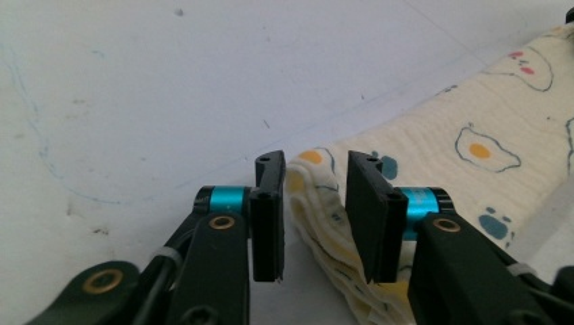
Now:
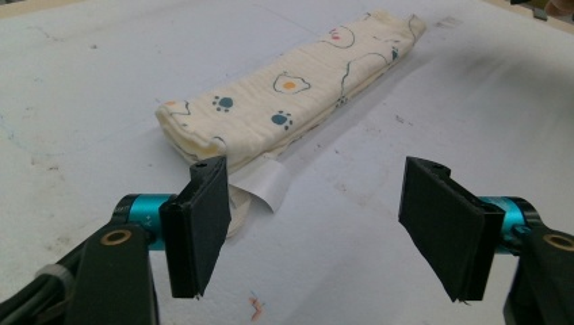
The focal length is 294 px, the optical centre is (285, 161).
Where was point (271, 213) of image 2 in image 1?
out of view
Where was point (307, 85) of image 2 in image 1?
[517, 160]
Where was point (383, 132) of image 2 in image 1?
out of view
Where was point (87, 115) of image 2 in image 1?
[162, 132]
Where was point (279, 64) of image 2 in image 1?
[457, 105]
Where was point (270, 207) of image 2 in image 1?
out of view
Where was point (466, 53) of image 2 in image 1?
out of view
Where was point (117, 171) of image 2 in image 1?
hidden
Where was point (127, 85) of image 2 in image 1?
[225, 88]
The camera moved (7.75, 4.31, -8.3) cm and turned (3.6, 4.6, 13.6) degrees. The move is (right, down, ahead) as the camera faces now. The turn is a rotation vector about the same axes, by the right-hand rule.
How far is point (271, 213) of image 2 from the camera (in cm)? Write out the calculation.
In image 1: out of view, so can't triangulate
Depth by eye ≈ 17.8 cm
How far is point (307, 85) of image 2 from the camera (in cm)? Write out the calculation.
In image 1: (517, 160)
Lens distortion: small
Corrected for the turn = (517, 160) rotated by (-3.6, -4.6, -13.6) degrees = (476, 129)
Parallax in x = 476 − 307 = 169 px
Pixels from centre = 476 − 285 = 191 px
Depth = (focal length × move right − pixels from centre × move ahead) ÷ parallax = (294 × 7.75 − 191 × (-8.3)) ÷ 169 = (2278.5 − (-1585.3)) ÷ 169 = 3863.8 ÷ 169 = 22.9 cm
